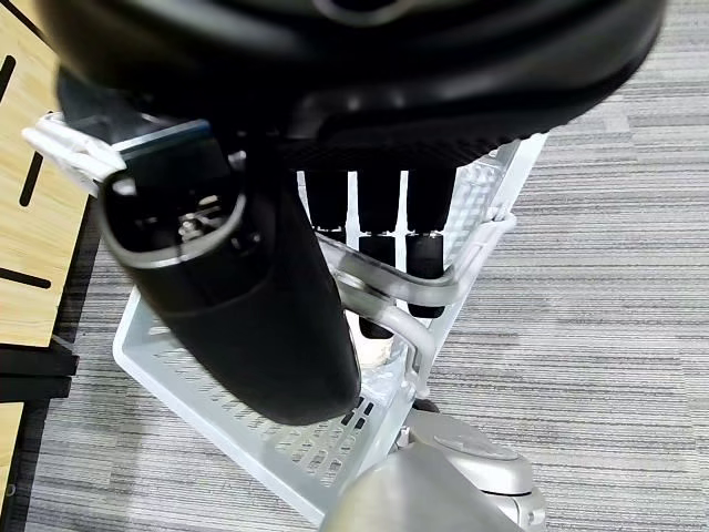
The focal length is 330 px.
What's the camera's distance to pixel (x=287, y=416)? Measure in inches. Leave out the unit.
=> 3.7
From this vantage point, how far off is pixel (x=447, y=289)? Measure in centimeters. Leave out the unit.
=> 12.1
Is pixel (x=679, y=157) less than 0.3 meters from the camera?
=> No.
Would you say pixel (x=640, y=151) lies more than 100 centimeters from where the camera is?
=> No.
